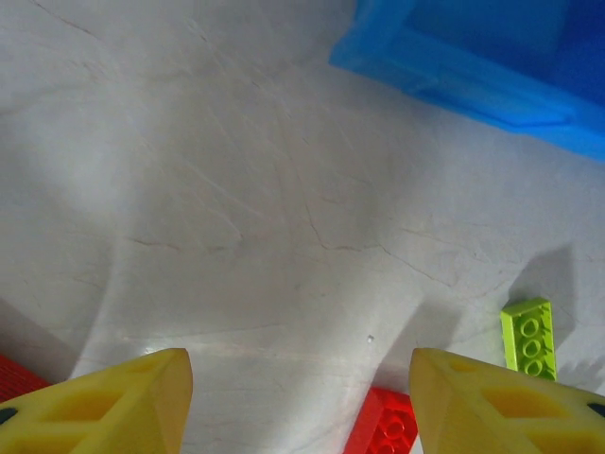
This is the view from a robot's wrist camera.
- Seen from the camera, does reaching the lime-green brick seen at (527, 319) from its right put the hand between the red lego seen at (385, 429) and the lime-green brick seen at (527, 319)?
= no
- If the left and right halves of the photo were swapped, would the part of the blue tray seen at (469, 56) end up in the right half?
= no
- If the lime-green brick seen at (527, 319) and the red lego seen at (385, 429) swapped places, which way would the red lego seen at (385, 429) have to move across the image, left or right?
= right
